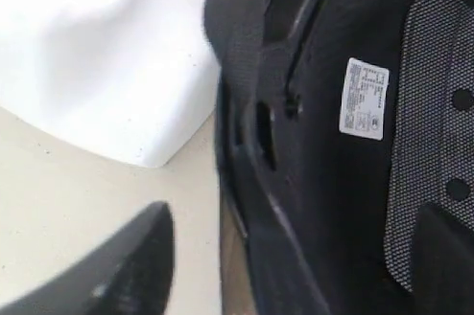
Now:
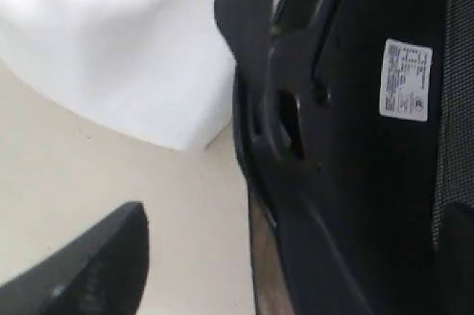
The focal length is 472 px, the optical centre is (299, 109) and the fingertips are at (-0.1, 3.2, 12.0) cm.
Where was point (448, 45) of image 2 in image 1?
[404, 67]
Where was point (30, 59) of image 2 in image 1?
out of view
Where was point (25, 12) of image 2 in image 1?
out of view
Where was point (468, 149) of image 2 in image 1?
[418, 168]
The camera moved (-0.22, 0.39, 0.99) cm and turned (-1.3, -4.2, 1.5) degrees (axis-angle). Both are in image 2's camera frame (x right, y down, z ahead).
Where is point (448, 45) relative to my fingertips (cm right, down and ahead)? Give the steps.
Match in image 1: (404, 67)
Lens distortion: small
Without the rotation = (404, 67) rotated by (1.3, 4.2, -1.5) degrees = (440, 52)
Shift in x = 440 - 448 = -8 px, too small to triangulate
Depth by eye: about 24.4 cm
Right of the camera = (x - centre x) * depth / focal length = (448 - 299) * 24.4 / 472 = 7.7 cm
Down from the camera = (y - centre y) * depth / focal length = (45 - 109) * 24.4 / 472 = -3.3 cm
From the fingertips = (right, down, depth) - fingertips = (7.7, -3.3, 24.4) - (-0.1, 3.2, 12.0) = (7.8, -6.5, 12.4) cm
If I closed now, would that point be between the fingertips? no
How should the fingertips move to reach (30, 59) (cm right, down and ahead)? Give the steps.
Match in image 1: out of view, so can't triangulate
Depth by eye: about 24.2 cm
Right of the camera: about -13.6 cm
Down from the camera: about -2.5 cm
From the fingertips = (right, down, depth) - fingertips = (-13.6, -2.5, 24.2) - (-0.1, 3.2, 12.0) = (-13.5, -5.7, 12.2) cm
If I closed now, would that point be between the fingertips? no
